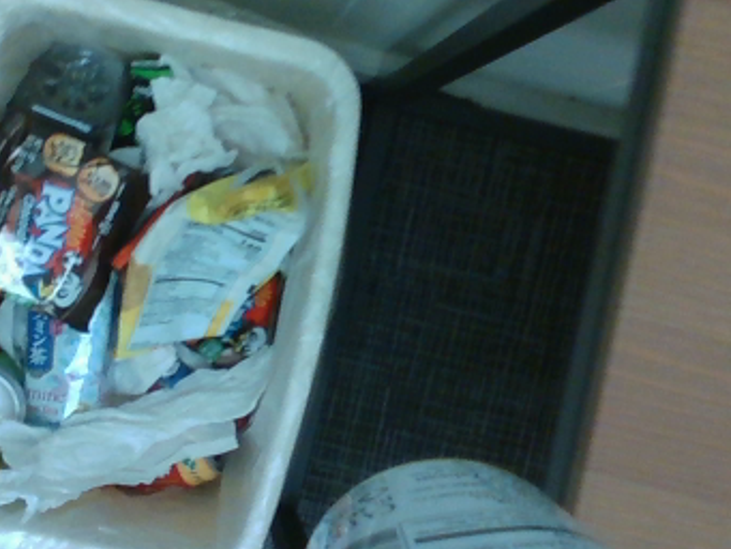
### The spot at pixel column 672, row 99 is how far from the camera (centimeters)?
From the viewpoint of this photo, the spot at pixel column 672, row 99 is 37.8 centimeters away.

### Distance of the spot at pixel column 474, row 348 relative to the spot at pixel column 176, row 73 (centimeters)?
The spot at pixel column 474, row 348 lies at a distance from the spot at pixel column 176, row 73 of about 37.2 centimeters.

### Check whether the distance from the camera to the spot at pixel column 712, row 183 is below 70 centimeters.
yes

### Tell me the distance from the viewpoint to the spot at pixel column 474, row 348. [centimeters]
The distance from the camera to the spot at pixel column 474, row 348 is 99.2 centimeters.

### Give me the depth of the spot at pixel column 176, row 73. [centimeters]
From the viewpoint of this photo, the spot at pixel column 176, row 73 is 71.8 centimeters away.

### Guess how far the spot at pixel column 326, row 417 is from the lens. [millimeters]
The spot at pixel column 326, row 417 lies at roughly 979 millimeters from the camera.

